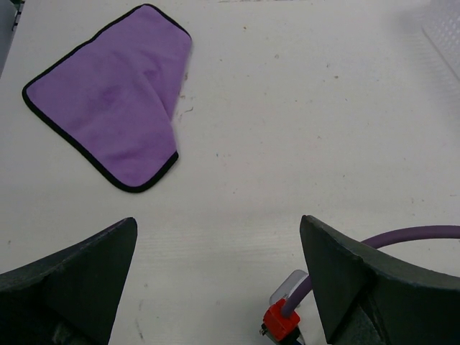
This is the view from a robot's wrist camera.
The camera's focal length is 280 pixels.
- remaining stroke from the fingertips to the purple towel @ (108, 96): 308 millimeters
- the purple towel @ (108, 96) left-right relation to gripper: left
